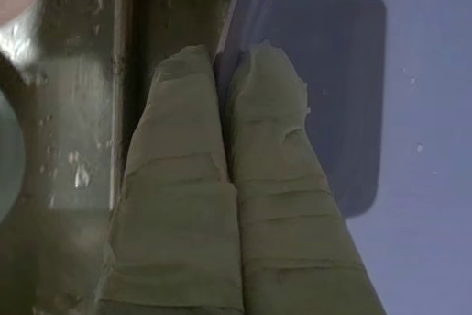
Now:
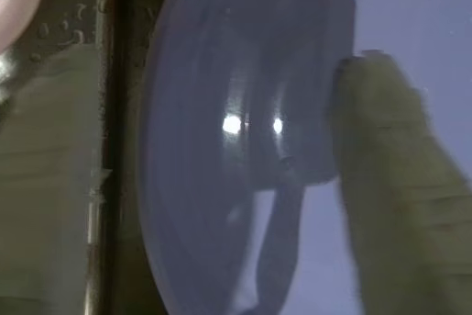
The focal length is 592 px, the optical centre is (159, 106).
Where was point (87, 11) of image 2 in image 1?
out of view
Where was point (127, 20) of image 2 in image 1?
out of view
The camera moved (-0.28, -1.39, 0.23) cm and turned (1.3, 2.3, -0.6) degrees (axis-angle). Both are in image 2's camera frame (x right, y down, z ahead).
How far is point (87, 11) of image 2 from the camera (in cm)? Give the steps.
Match in image 1: out of view, so can't triangulate
Depth by eye ≈ 36.3 cm
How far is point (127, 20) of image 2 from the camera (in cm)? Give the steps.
Match in image 1: out of view, so can't triangulate
Depth by eye ≈ 36.7 cm
